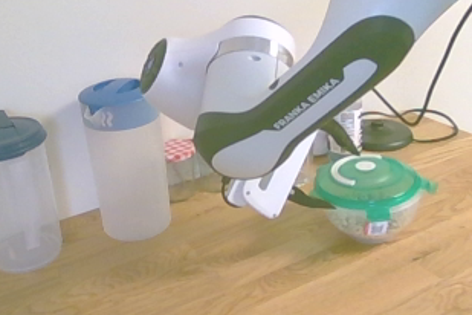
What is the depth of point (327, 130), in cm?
83.1
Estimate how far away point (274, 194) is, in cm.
79.7
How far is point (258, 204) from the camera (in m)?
0.787
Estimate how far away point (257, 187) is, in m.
0.781
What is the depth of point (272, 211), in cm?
80.1
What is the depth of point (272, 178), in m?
0.791
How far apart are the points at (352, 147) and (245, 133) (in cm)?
33.0
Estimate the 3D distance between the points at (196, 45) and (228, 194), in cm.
21.1
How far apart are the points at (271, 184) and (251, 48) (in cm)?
22.6
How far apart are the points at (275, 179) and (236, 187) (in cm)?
5.5
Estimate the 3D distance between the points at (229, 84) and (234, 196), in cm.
21.4
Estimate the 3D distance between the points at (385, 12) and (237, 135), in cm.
18.1
